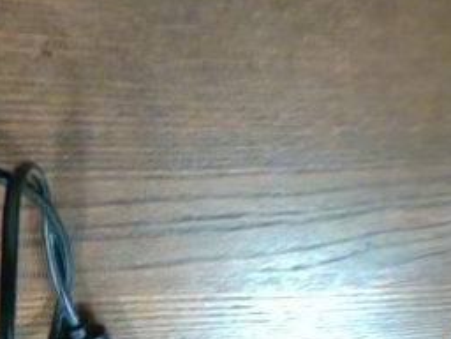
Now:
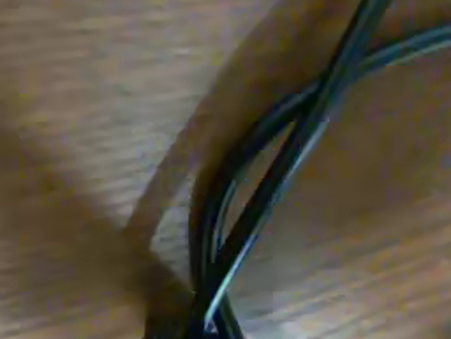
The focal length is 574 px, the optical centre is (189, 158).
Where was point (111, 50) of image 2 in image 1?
[376, 41]
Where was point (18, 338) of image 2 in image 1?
[305, 174]
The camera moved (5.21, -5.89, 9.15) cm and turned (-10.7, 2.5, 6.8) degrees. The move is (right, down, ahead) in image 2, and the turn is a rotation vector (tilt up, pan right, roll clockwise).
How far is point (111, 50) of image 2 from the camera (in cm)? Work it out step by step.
In image 1: (376, 41)
Lens distortion: small
Without the rotation = (376, 41) rotated by (10.7, -2.5, -6.8) degrees = (337, -95)
Disparity in x = 337 - 111 = 226 px
Pixels from centre = 337 - 189 = 148 px
Depth = (focal length * move right - pixels from centre * move ahead) / disparity = (574 * 5.21 - 148 * 9.15) / 226 = (2990.54 - 1354.2) / 226 = 1636.34 / 226 = 7.2 cm
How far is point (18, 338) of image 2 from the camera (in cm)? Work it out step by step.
In image 1: (305, 174)
Lens distortion: small
Without the rotation = (305, 174) rotated by (10.7, -2.5, -6.8) degrees = (275, 54)
Disparity in y = 54 - 338 = -284 px
Pixels from centre = 54 - 158 = -104 px
Depth = (focal length * move down - pixels from centre * move ahead) / disparity = (574 * (-5.89) - (-104) * 9.15) / (-284) = (-3380.86 - (-951.6)) / (-284) = -2429.26 / (-284) = 8.6 cm
